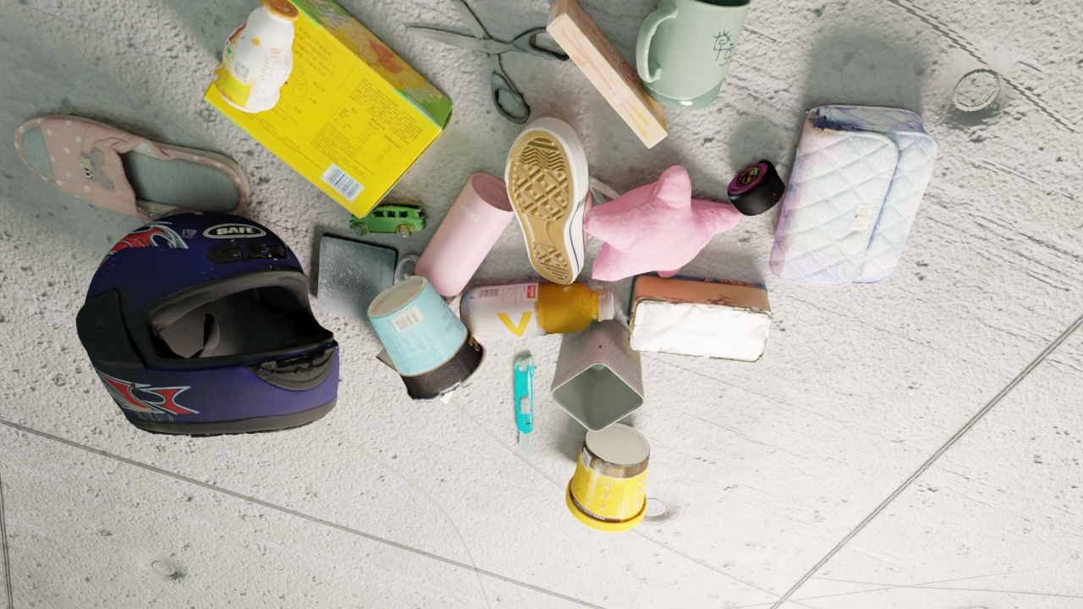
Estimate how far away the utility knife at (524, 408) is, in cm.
111.0
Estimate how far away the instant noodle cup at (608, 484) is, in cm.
110.6
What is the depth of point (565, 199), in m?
0.815
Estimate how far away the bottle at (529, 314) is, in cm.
96.8
